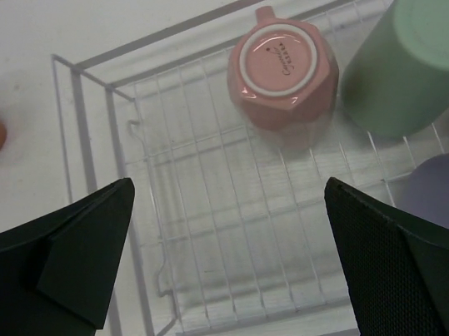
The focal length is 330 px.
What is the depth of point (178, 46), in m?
0.394
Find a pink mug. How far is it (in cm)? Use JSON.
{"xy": [283, 67], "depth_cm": 20.1}
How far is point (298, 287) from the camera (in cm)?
32.5
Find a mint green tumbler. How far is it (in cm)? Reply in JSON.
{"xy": [426, 52], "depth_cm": 16.7}
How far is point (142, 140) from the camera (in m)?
0.384
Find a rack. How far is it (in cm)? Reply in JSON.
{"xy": [231, 249], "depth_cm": 34.4}
